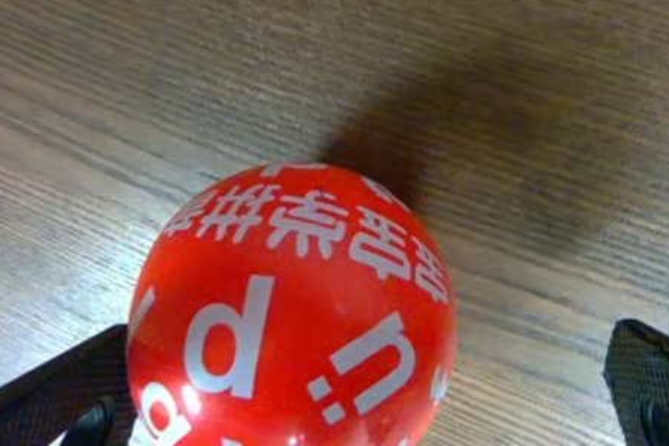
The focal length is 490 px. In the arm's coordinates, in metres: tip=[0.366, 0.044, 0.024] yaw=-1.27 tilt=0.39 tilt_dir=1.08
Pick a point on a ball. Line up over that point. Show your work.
Ball: pixel (291, 346)
Spot straight below the gripper: (375, 349)
Gap right in the picture ≈ -0.005 m
Gap up in the picture ≈ 0.013 m
Picture right, in the arm's axes = (cos(yaw), sin(yaw)) = (cos(-1.27), sin(-1.27)) = (0.296, -0.955)
Picture up, in the arm's axes = (-sin(yaw), cos(yaw)) = (0.955, 0.296)
Move = gap right · picture right + gap up · picture up = -0.005 · (0.296, -0.955) + 0.013 · (0.955, 0.296) = (0.011, 0.009) m
Target = tip + move = (0.366, 0.044) + (0.011, 0.009) = (0.377, 0.053) m
Length of the move = √(0.011² + 0.009²) = 0.014 m
Lined up before moving (within 0.02 m)? 0.014 < 0.02, so yes
